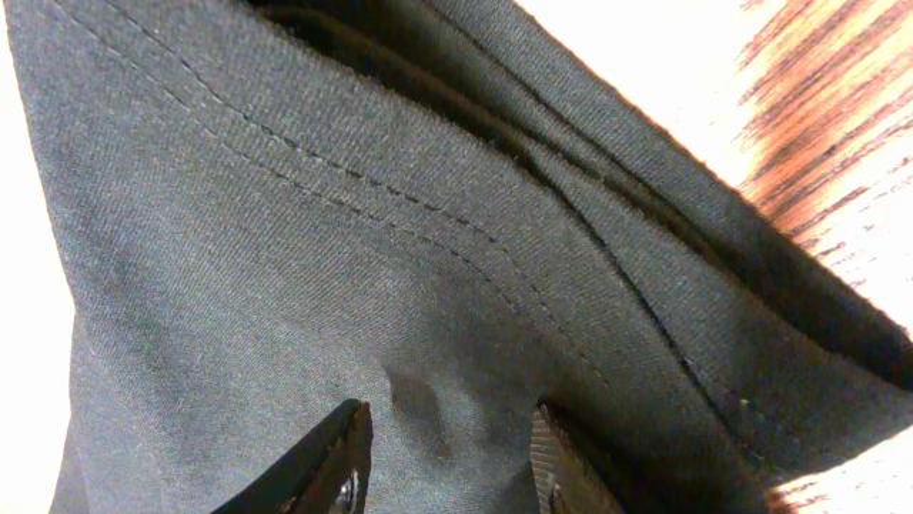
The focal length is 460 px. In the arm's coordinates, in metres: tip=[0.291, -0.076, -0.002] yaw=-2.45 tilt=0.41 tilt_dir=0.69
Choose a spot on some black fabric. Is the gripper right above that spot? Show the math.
Black fabric: at (381, 219)
Going straight down, the gripper lands at: (460, 409)
Offset right in the picture: about -0.011 m
Offset up in the picture: about 0.044 m
Picture right, in the arm's axes = (cos(yaw), sin(yaw)) = (cos(-2.45), sin(-2.45)) = (-0.770, -0.638)
Picture up, in the arm's axes = (-sin(yaw), cos(yaw)) = (0.638, -0.770)
Move = offset right * picture right + offset up * picture up = -0.011 * (-0.770, -0.638) + 0.044 * (0.638, -0.770) = (0.037, -0.027) m
New position = tip + move = (0.291, -0.076) + (0.037, -0.027) = (0.328, -0.103) m
Length of the move = sqrt(0.037^2 + (-0.027)^2) = 0.046 m
Lined up (within 0.02 m)? 0.046 >= 0.02, so no
